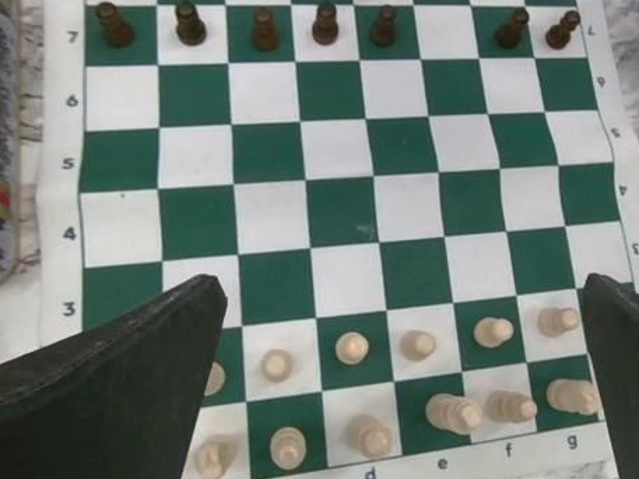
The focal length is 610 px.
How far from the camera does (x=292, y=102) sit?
0.346 m

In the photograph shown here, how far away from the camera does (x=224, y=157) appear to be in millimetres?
338

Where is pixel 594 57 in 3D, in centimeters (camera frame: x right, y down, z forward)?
(17.7, -11.7, 36.2)

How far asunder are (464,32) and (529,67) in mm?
46

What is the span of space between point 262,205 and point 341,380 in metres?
0.101

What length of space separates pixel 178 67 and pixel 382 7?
11.8 cm

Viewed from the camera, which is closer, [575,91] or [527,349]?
[527,349]

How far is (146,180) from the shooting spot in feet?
1.093

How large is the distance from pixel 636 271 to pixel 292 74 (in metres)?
0.232

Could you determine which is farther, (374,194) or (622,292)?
(374,194)

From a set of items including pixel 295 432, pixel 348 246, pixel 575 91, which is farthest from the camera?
pixel 575 91

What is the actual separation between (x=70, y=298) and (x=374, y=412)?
15.9 cm

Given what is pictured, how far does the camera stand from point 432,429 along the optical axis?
312 mm

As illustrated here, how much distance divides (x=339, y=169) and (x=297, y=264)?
5.8 centimetres

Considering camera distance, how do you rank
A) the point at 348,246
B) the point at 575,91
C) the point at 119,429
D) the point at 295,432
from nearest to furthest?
1. the point at 119,429
2. the point at 295,432
3. the point at 348,246
4. the point at 575,91

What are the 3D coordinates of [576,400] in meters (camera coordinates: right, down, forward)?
(0.130, 0.082, 0.294)

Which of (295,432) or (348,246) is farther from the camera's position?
(348,246)

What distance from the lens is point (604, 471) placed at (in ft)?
1.023

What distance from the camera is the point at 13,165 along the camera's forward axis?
1.076 feet

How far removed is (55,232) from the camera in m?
0.325

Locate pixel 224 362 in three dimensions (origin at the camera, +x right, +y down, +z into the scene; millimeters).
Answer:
(-45, 61, 316)

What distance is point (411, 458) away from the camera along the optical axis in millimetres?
310

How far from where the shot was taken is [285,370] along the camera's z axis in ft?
1.023
